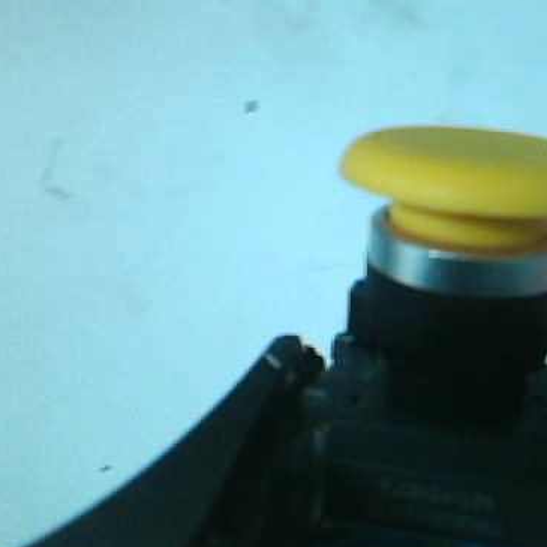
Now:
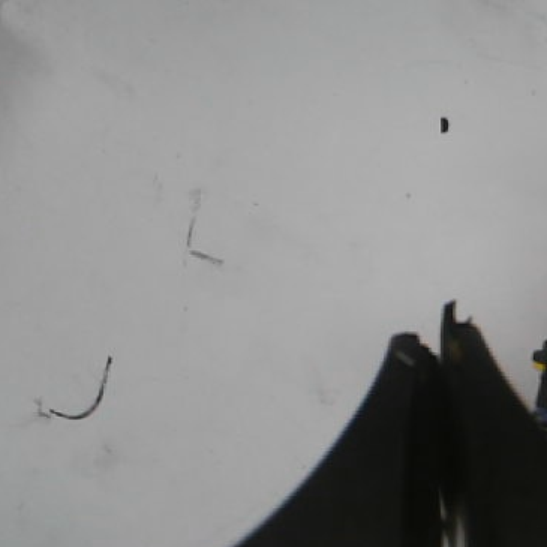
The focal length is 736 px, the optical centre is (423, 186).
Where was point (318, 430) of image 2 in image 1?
[126, 329]
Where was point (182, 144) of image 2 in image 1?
[51, 106]
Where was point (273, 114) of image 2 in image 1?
[125, 88]
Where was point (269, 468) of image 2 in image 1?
[83, 358]
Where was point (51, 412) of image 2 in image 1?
out of view
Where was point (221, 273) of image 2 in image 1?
[67, 206]
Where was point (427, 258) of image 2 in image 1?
[225, 202]
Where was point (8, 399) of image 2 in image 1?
out of view
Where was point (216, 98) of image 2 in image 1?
[83, 73]
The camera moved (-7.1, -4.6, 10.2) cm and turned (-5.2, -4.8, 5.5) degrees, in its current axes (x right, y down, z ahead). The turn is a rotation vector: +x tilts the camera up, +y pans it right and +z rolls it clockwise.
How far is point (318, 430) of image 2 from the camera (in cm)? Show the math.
In image 1: (126, 329)
Lens distortion: small
With the camera's turn undone = (126, 329) rotated by (5.2, 4.8, -5.5) degrees = (210, 281)
Shift in y = 281 - 430 = -149 px
Pixels from centre = 281 - 186 = 95 px
Depth = (focal length · move down - pixels from centre · move ahead) / shift = (736 · (-4.6) - 95 · 10.2) / (-149) = (-3385.6 - 969) / (-149) = -4354.6 / (-149) = 29.2 cm
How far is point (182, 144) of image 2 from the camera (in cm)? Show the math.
In image 1: (51, 106)
Lens distortion: small
With the camera's turn undone = (51, 106) rotated by (5.2, 4.8, -5.5) degrees = (113, 74)
Shift in y = 74 - 144 = -70 px
Pixels from centre = 74 - 186 = -112 px
Depth = (focal length · move down - pixels from centre · move ahead) / shift = (736 · (-4.6) - (-112) · 10.2) / (-70) = (-3385.6 - (-1142.4)) / (-70) = -2243.2 / (-70) = 32.0 cm
